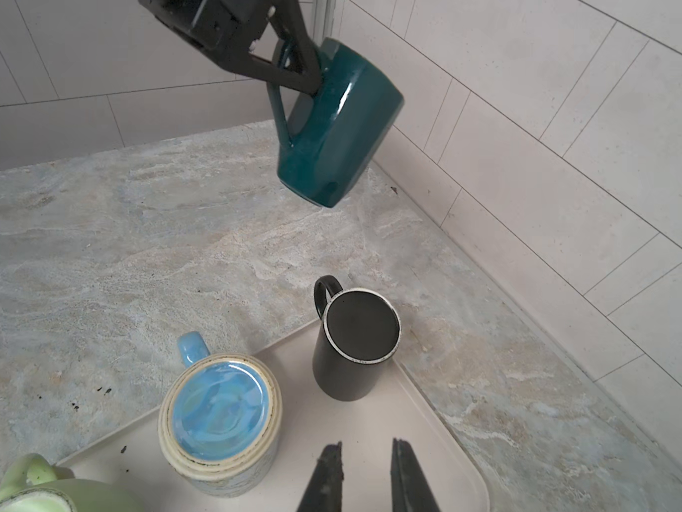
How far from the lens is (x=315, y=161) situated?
28.0 cm

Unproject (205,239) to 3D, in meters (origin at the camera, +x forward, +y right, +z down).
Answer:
(0.482, -0.186, -0.020)

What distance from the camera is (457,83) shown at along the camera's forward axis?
0.505 m

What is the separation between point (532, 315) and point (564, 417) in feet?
0.521

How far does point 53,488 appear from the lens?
213 millimetres

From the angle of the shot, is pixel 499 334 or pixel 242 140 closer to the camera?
pixel 499 334

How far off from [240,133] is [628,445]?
2.472ft

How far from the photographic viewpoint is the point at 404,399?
0.384 metres

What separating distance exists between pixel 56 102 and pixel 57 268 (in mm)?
269

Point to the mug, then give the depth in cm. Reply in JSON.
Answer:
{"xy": [337, 125], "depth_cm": 26.8}

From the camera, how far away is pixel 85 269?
424 millimetres

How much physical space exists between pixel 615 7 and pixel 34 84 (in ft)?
2.394

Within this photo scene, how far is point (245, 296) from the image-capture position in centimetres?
43.7

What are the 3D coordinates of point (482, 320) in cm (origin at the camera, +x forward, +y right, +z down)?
(48.0, 21.3, 9.3)

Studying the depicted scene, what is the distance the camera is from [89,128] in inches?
22.88

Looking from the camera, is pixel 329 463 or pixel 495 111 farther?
pixel 495 111

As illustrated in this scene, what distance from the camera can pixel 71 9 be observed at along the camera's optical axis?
1.597 ft

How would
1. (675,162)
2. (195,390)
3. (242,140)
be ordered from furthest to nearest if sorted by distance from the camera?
(242,140)
(675,162)
(195,390)
